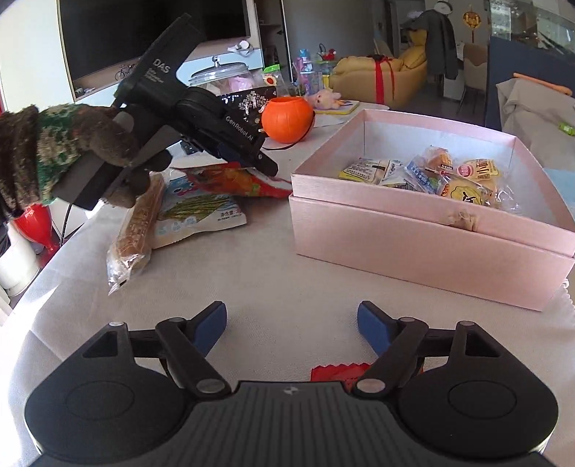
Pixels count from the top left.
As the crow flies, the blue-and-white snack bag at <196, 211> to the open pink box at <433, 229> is 210 mm.
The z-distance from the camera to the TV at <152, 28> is 1388 mm.
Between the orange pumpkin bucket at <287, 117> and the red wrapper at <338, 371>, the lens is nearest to the red wrapper.
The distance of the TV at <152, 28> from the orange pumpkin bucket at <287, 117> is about 1706 mm.
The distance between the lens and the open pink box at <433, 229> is 139 mm.
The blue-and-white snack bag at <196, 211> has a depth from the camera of 257 mm.
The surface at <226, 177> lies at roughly 260 mm from the camera.
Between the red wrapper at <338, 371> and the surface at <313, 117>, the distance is 718 mm.
